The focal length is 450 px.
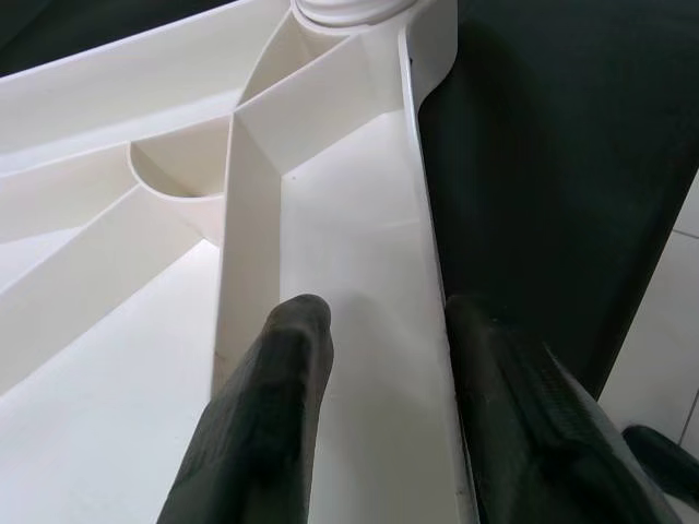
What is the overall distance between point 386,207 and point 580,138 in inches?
2.66

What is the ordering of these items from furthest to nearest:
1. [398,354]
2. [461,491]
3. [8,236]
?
[8,236], [398,354], [461,491]

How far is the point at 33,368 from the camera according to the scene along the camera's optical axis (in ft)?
0.580

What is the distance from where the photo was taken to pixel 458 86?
0.173 meters

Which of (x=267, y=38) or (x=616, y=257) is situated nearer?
(x=616, y=257)

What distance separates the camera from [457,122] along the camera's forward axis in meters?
0.167

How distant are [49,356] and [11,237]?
0.070 m

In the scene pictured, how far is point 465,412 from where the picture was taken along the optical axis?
0.079 metres

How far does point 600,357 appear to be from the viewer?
0.112m

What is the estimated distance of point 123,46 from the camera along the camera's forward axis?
0.611 feet

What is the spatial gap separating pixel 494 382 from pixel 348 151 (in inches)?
4.73

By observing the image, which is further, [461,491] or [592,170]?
[592,170]

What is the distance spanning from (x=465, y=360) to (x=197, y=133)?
0.457ft

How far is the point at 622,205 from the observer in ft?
0.431

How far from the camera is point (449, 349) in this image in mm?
87

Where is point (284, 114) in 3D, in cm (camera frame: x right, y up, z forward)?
(-2.5, 5.3, 16.1)

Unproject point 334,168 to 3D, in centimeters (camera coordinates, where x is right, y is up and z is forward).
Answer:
(-0.7, 3.5, 16.9)

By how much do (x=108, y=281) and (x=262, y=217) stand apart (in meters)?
0.069

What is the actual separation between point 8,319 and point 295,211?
114mm

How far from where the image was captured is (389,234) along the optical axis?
14.8 centimetres

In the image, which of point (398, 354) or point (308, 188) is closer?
point (398, 354)

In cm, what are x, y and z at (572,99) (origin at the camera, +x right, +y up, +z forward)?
(7.6, 5.6, 15.3)

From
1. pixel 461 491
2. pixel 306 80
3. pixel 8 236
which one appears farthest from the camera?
pixel 8 236
